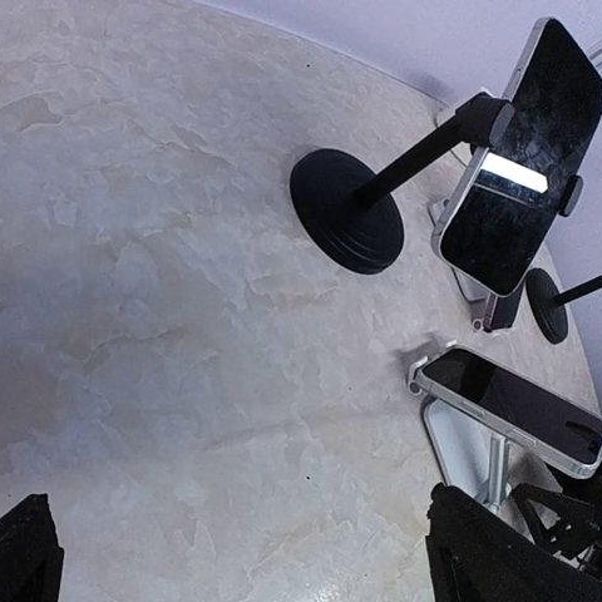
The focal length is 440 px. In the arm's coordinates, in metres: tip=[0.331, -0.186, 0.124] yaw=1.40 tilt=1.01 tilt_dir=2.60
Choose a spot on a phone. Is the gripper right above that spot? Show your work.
Phone: pixel (529, 414)
Spot straight below the gripper: (118, 510)
Gap right in the image ≈ 0.248 m
Gap up in the image ≈ 0.041 m
Image right, in the arm's axes = (cos(yaw), sin(yaw)) = (cos(1.40), sin(1.40)) = (0.170, 0.985)
Image up, in the arm's axes = (-sin(yaw), cos(yaw)) = (-0.985, 0.170)
Move = gap right * image right + gap up * image up = 0.248 * (0.170, 0.985) + 0.041 * (-0.985, 0.170) = (0.002, 0.251) m
New position = tip + move = (0.331, -0.186) + (0.002, 0.251) = (0.333, 0.065) m
Distance to move = sqrt(0.002^2 + 0.251^2) = 0.251 m
Lined up (within 0.02 m)? 0.251 >= 0.02, so no
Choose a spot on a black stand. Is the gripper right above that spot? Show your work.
Black stand: pixel (345, 207)
Spot straight below the gripper: (118, 510)
Gap right in the image ≈ 0.152 m
Gap up in the image ≈ 0.212 m
Image right, in the arm's axes = (cos(yaw), sin(yaw)) = (cos(1.40), sin(1.40)) = (0.170, 0.985)
Image up, in the arm's axes = (-sin(yaw), cos(yaw)) = (-0.985, 0.170)
Move = gap right * image right + gap up * image up = 0.152 * (0.170, 0.985) + 0.212 * (-0.985, 0.170) = (-0.183, 0.186) m
New position = tip + move = (0.331, -0.186) + (-0.183, 0.186) = (0.148, 0.000) m
Distance to move = sqrt((-0.183)^2 + 0.186^2) = 0.261 m
Lined up (within 0.02 m)? 0.261 >= 0.02, so no
